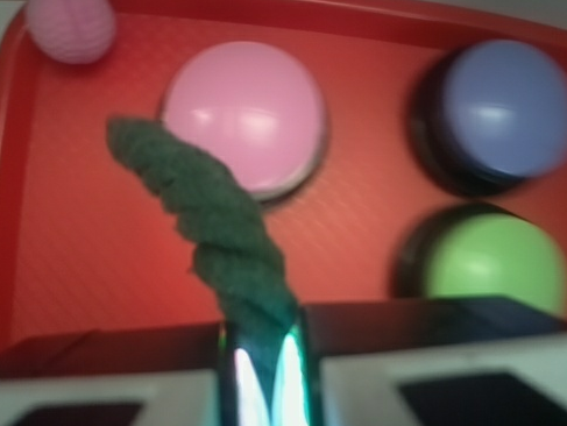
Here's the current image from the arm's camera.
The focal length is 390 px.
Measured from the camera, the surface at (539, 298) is 7.1 inches away.
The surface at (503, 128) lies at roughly 7.4 inches from the camera.
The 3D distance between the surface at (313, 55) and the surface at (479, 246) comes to 5.1 inches.
